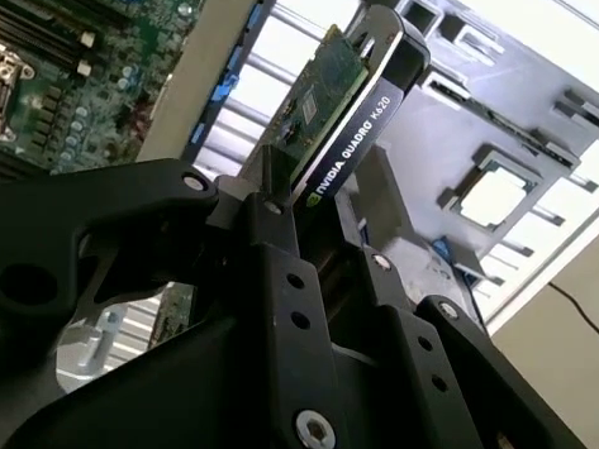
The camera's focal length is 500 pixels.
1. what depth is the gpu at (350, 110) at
~12.6 centimeters.
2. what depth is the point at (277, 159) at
~14.1 centimeters.
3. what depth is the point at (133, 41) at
~33.4 centimeters.
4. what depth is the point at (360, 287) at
~11.2 centimeters.
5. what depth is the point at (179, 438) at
~6.2 centimeters.
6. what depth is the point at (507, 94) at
~38.0 centimeters.
